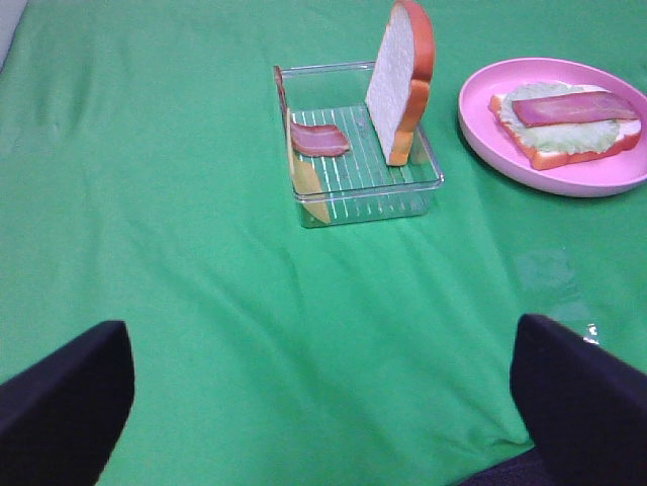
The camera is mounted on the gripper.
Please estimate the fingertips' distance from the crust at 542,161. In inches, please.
17.4 inches
